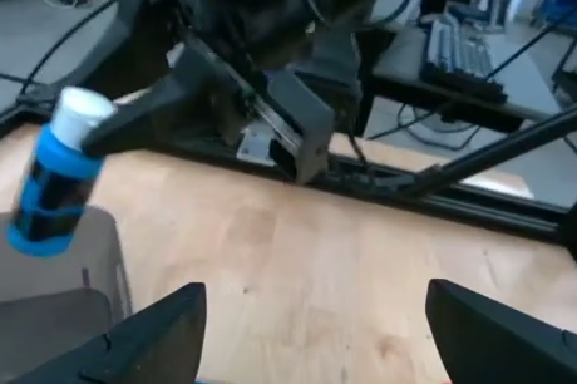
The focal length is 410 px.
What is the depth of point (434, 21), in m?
1.047
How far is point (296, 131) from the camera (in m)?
0.178
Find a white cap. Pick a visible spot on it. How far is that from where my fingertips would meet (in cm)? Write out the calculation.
Where the fingertips would meet: at (314, 294), depth ≈ 11.0 cm
White cap: at (85, 107), depth ≈ 19.7 cm
Ahead = object depth - fingertip depth = 19.7 - 11.0 = 8.7 cm
Right of the fingertips ≈ -10.3 cm
Down from the fingertips ≈ -7.6 cm
Distance = √(ahead² + right² + down²) = √(8.7² + (-10.3)² + (-7.6)²) = 15.5 cm
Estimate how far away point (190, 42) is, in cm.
19.5
